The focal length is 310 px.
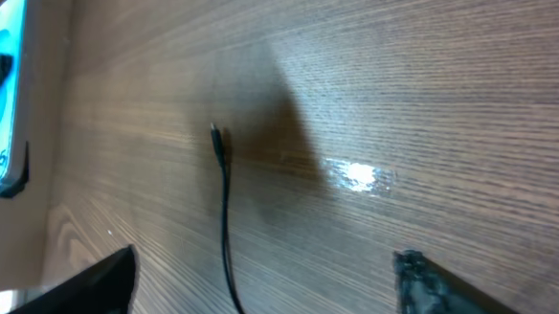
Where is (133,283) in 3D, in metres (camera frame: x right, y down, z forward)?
(-0.045, 0.039, 0.094)

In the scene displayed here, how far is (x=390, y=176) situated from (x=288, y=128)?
86 mm

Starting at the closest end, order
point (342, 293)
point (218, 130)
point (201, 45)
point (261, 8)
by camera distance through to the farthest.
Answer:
point (342, 293)
point (261, 8)
point (218, 130)
point (201, 45)

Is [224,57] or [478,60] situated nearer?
[478,60]

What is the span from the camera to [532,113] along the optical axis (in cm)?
14.3

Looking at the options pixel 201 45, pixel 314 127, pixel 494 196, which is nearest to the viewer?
pixel 494 196

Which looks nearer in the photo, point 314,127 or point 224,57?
point 314,127

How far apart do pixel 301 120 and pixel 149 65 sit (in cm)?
27.6

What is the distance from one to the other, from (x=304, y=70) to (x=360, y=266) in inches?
5.54

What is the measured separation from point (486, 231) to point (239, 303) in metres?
0.20

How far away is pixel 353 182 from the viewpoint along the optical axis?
200 millimetres

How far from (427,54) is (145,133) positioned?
343 millimetres

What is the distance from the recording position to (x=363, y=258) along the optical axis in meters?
0.19

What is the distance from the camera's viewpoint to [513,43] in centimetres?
14.9

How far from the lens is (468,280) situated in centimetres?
15.6

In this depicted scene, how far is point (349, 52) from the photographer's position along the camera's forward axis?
0.21 metres

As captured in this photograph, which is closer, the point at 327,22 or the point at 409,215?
the point at 409,215

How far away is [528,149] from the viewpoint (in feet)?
0.47

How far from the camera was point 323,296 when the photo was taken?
0.689 ft

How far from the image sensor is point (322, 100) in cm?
21.9

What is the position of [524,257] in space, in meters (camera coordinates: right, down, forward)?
(0.109, 0.045, 0.143)

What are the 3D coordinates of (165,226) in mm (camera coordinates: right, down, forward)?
(-132, 80, 353)

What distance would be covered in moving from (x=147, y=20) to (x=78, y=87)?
313 mm
